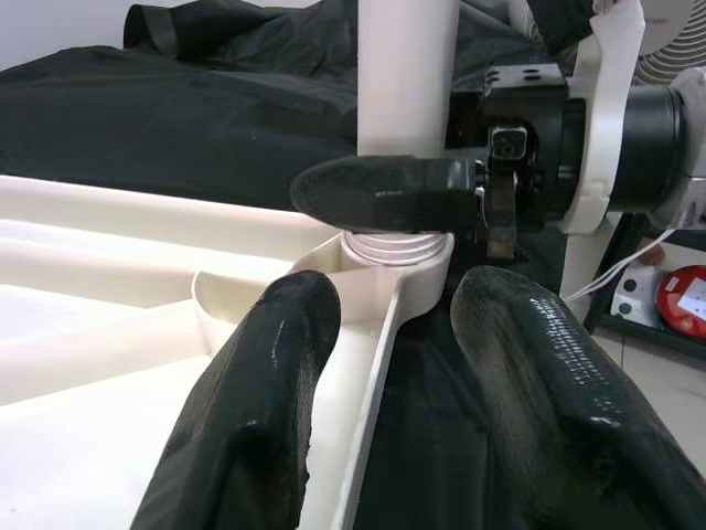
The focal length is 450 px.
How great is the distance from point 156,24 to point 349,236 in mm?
549

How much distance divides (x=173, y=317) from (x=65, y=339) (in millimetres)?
44

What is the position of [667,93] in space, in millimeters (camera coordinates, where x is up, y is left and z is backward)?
(59, -109, -153)

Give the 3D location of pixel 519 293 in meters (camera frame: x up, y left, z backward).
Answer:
(-0.005, -0.028, -0.076)

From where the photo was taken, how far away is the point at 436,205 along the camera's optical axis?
0.168 meters

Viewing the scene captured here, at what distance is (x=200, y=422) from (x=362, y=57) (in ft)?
0.530

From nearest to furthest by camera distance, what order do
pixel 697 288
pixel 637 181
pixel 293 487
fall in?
pixel 293 487 → pixel 637 181 → pixel 697 288

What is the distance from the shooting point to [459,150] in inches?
7.03

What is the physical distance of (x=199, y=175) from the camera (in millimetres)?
344

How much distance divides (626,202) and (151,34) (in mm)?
638

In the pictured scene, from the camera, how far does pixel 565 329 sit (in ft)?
0.220

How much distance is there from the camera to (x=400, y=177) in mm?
168

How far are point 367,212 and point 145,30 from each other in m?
0.594

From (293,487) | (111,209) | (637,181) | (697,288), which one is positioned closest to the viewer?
(293,487)

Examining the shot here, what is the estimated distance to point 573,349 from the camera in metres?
0.064

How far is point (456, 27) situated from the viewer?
0.553 ft

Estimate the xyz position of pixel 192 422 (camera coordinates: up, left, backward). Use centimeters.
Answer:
(-2.2, 2.2, -6.1)

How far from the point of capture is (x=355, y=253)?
8.46 inches

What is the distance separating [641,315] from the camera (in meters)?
0.938

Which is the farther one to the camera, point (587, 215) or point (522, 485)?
point (587, 215)

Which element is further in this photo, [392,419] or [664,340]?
[664,340]

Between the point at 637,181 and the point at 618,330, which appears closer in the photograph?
the point at 637,181

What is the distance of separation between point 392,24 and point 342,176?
0.193 feet
